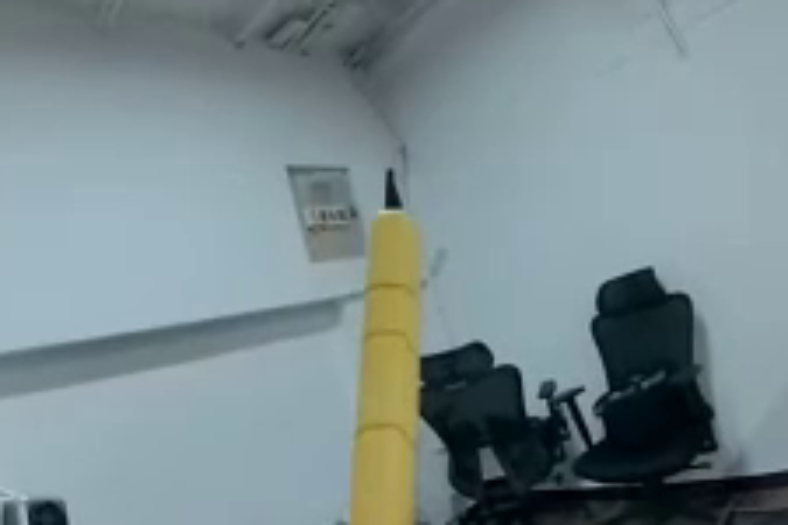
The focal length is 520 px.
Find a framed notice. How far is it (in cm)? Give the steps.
Pixel: (330, 222)
Edge pixels: (318, 170), (338, 256)
Apparent span = sqrt((338 - 318)^2 + (256 - 170)^2) = 88 px
True span ≈ 48.9 cm
Distance from the camera = focal length * true span / apparent span = 520 * 48.9 / 88 = 289.0 cm
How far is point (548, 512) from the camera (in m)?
2.577
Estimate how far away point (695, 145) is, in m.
2.054
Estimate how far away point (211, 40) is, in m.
2.668
